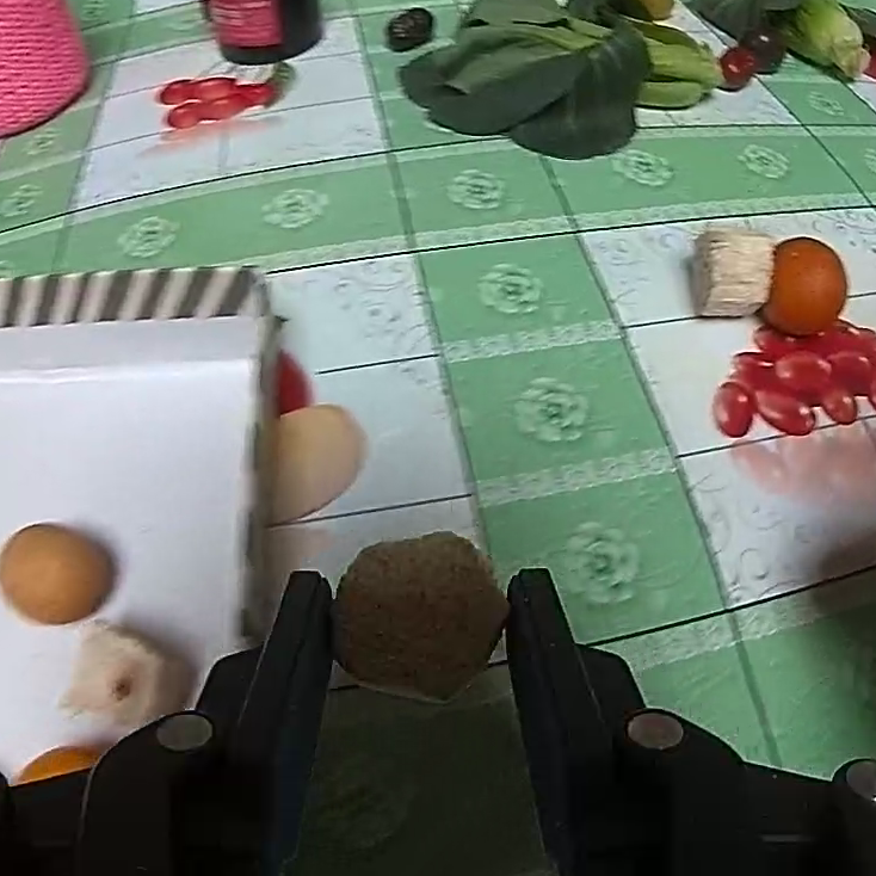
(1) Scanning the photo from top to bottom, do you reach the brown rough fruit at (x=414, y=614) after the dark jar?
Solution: yes
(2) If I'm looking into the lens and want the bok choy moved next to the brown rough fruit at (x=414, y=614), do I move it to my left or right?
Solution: right
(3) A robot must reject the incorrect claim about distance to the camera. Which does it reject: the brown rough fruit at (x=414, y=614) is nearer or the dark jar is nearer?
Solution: the dark jar is nearer
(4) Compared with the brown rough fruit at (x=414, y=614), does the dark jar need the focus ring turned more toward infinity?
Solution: yes
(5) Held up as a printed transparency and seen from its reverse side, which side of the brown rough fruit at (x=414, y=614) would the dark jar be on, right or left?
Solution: right
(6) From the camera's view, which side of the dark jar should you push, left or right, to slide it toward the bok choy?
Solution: left
